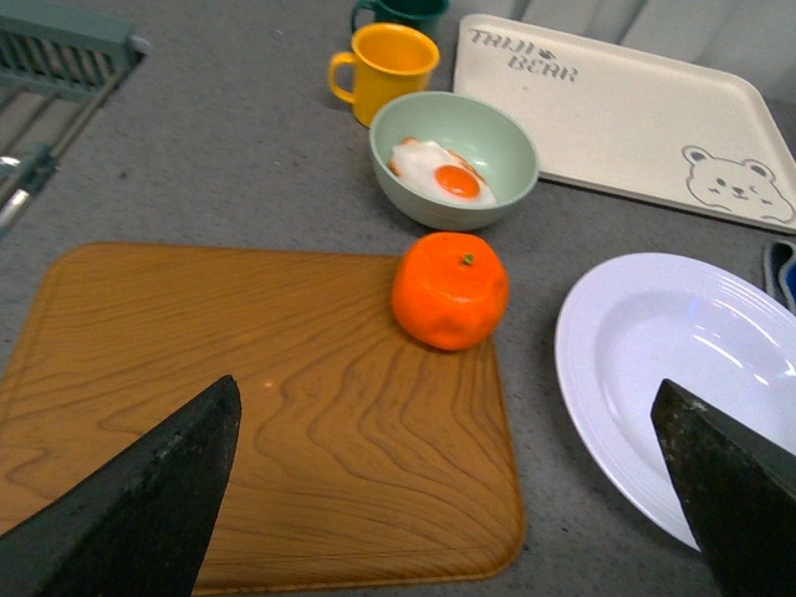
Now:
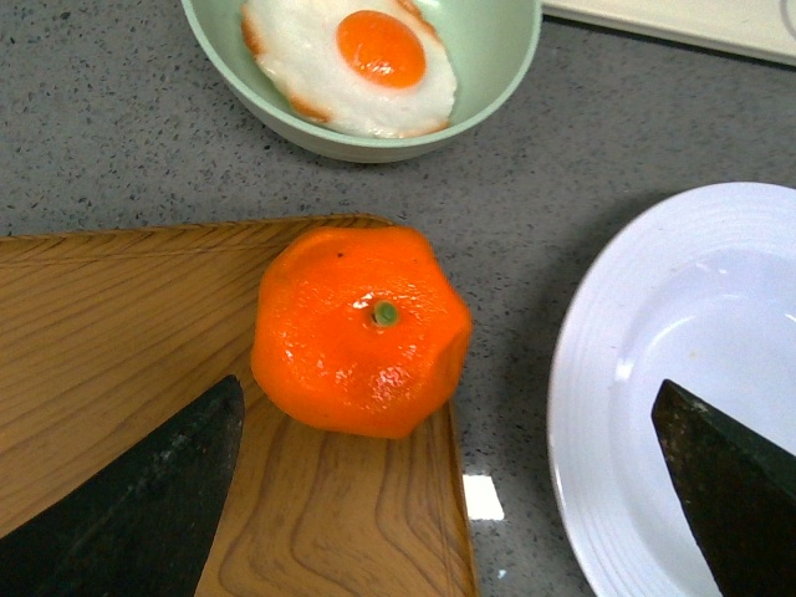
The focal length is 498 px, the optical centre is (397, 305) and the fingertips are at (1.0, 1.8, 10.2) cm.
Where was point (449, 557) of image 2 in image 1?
[497, 440]
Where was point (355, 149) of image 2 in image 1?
[445, 210]
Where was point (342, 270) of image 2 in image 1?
[447, 244]
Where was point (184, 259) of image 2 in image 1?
[349, 265]
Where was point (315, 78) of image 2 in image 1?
[423, 188]
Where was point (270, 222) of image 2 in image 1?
[392, 256]
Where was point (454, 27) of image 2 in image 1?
[494, 177]
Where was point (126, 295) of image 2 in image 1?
[318, 278]
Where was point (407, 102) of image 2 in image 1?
[472, 201]
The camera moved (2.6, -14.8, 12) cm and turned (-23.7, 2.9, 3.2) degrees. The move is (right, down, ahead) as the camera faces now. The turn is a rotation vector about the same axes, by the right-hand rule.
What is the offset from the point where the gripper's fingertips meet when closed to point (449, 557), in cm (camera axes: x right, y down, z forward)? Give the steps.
Same point in image 1: (497, 440)
Lens distortion: small
Without the rotation = (497, 440) rotated by (23.7, -2.9, -3.2) degrees = (470, 225)
Disparity in y = 225 - 557 = -332 px
Pixels from centre = 225 - 305 = -80 px
Depth = (focal length * move down - pixels from centre * move ahead) / disparity = (498 * (-14.8) - (-80) * 12) / (-332) = (-7370.4 - (-960)) / (-332) = -6410.4 / (-332) = 19.3 cm
Right of the camera: about 2.1 cm
Down from the camera: about 9.9 cm
From the fingertips = (right, down, depth) - fingertips = (2.1, 9.9, 19.3) - (1.0, 1.8, 10.2) = (1.1, 8.1, 9.1) cm
Would the fingertips close on that exact spot? no
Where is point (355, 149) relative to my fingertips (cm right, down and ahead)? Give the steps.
Same point in image 1: (445, 210)
Lens distortion: small
Without the rotation = (445, 210) rotated by (23.7, -2.9, -3.2) degrees = (413, -39)
Disparity in y = -39 - 149 = -188 px
Pixels from centre = -39 - 305 = -344 px
Depth = (focal length * move down - pixels from centre * move ahead) / disparity = (498 * (-14.8) - (-344) * 12) / (-188) = (-7370.4 - (-4128)) / (-188) = -3242.4 / (-188) = 17.2 cm
Right of the camera = (x - centre x) * depth / focal length = (355 - 397) * 17.2 / 498 = -1.5 cm
Down from the camera = (y - centre y) * depth / focal length = (149 - 305) * 17.2 / 498 = -5.4 cm
From the fingertips = (right, down, depth) - fingertips = (-1.5, -5.4, 17.2) - (1.0, 1.8, 10.2) = (-2.5, -7.2, 7.0) cm
Would the fingertips close on that exact spot? no
